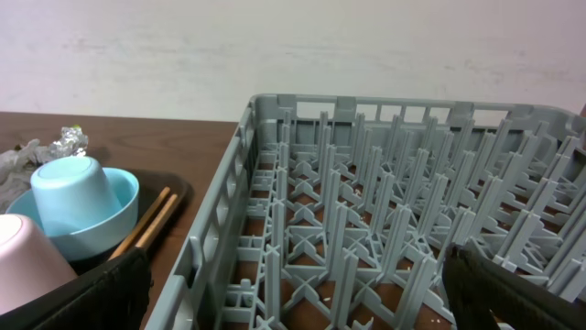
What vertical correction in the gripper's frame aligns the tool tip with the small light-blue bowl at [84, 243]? 0.113 m down
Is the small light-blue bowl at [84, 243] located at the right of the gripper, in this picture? no
